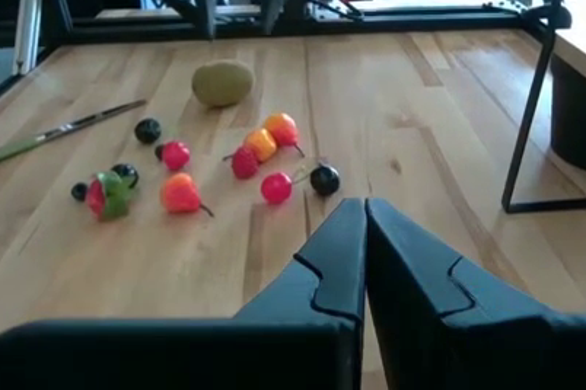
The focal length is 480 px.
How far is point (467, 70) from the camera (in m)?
0.615
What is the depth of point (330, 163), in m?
0.437
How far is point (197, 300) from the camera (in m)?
0.305
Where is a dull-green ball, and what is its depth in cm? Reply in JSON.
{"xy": [222, 83], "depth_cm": 51.9}
